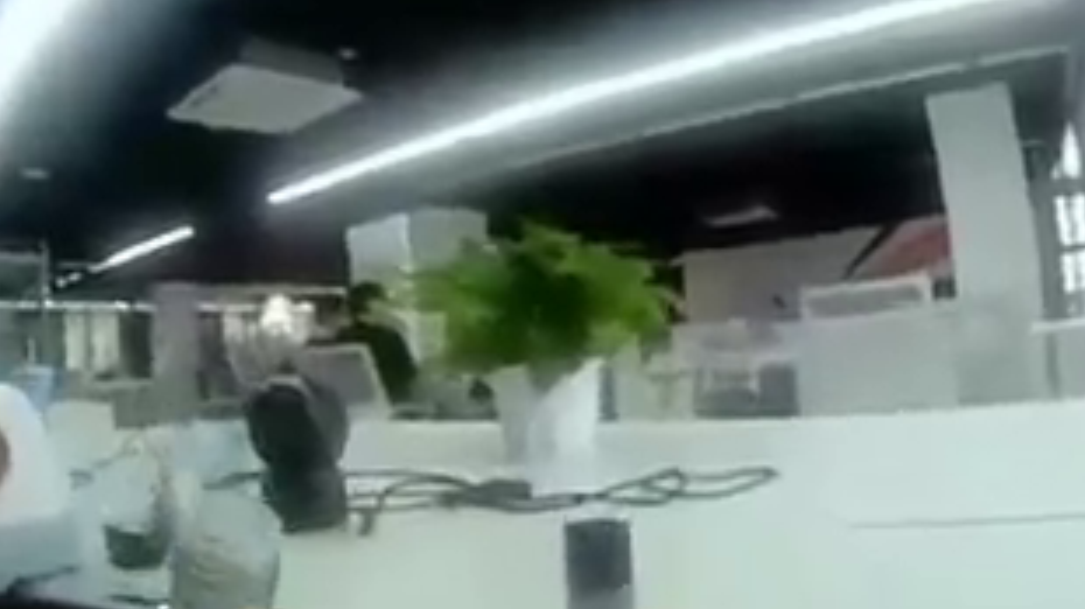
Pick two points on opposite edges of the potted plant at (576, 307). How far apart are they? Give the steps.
True size ≈ 25.5 cm
Edge pixels: (485, 373), (644, 259)
Size in the image = √((644 − 485)² + (373 − 259)²) = 196 px
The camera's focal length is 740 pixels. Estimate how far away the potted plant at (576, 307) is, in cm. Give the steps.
Distance = focal length × true size / size in the image = 740 × 25.5 / 196 = 96.3 cm
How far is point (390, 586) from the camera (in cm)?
45.1
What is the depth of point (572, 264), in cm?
92.4
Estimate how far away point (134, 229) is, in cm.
529.4
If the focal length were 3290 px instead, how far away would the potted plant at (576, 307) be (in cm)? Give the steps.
Distance = focal length × true size / size in the image = 3290 × 25.5 / 196 = 428.0 cm
